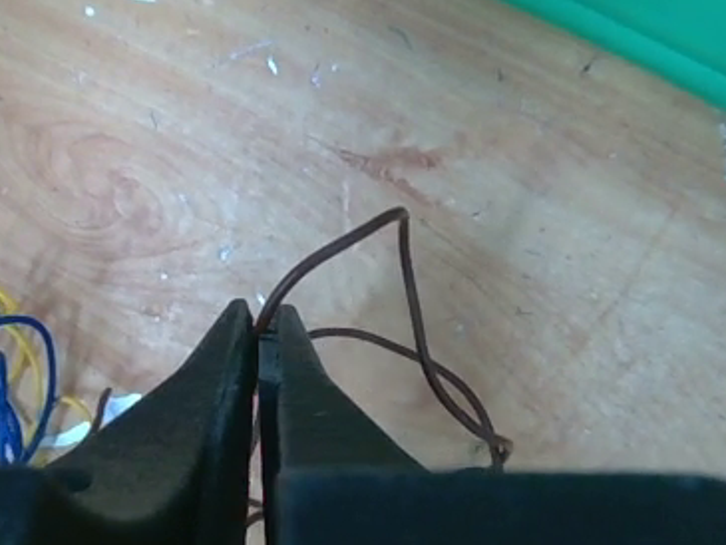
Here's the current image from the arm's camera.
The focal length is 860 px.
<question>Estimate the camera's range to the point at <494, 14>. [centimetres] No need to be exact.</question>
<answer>about 19 centimetres</answer>
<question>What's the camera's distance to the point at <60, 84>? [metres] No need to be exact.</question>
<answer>about 0.20 metres</answer>
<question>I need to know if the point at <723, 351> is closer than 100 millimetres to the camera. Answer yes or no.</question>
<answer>no</answer>
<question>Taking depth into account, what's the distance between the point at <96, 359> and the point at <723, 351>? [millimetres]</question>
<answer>about 143 millimetres</answer>
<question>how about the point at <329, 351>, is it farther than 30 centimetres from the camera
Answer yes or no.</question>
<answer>no</answer>
